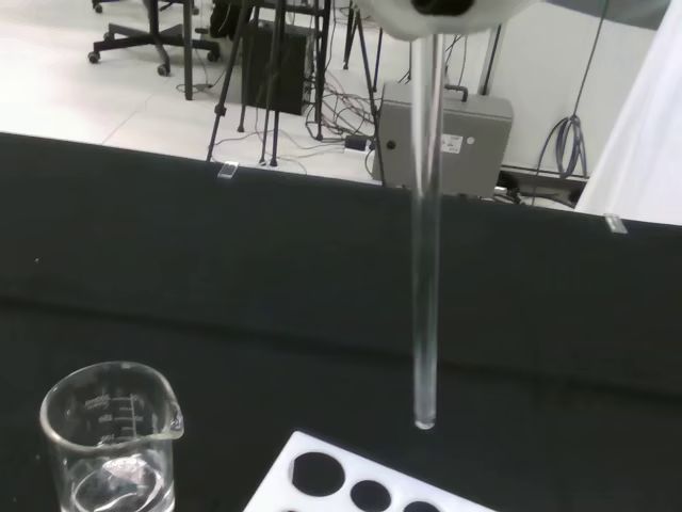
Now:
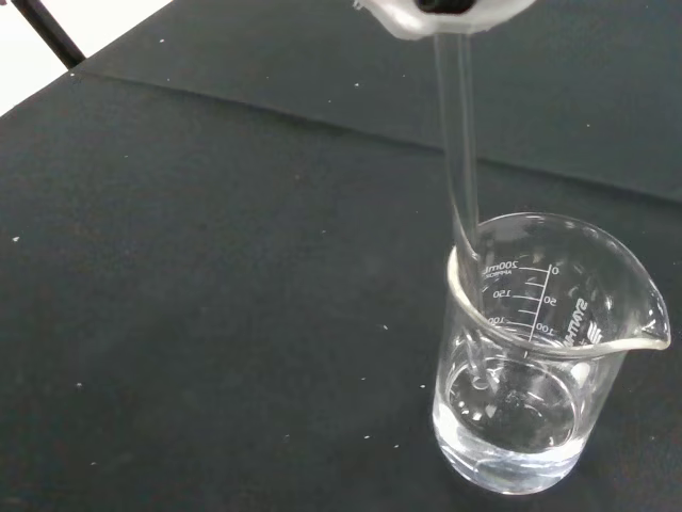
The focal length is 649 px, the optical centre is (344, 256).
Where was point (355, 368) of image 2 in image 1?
[9, 493]
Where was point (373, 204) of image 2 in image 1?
[39, 360]
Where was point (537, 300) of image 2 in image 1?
[131, 419]
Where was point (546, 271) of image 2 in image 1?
[129, 398]
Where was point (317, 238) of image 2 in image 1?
out of view
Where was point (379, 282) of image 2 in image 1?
[37, 423]
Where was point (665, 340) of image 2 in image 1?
[180, 431]
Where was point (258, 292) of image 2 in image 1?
out of view
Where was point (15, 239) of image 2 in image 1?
out of view
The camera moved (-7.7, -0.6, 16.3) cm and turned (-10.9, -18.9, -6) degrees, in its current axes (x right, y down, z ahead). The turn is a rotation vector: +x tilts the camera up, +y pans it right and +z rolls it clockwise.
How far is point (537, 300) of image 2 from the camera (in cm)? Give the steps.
Match in image 1: (131, 419)
Lens distortion: small
Without the rotation = (131, 419) rotated by (10.9, 18.9, 6) degrees = (347, 276)
Shift in x = 347 − 537 = -190 px
Pixels from centre = 347 − 344 = 3 px
Depth = (focal length × move right − pixels from centre × move ahead) / shift = (649 × (-7.7) − 3 × 16.3) / (-190) = (-4997.3 − 48.9) / (-190) = -5046.2 / (-190) = 26.6 cm
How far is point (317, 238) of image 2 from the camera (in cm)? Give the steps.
Match in image 1: out of view, so can't triangulate
Depth by eye ≈ 38.0 cm
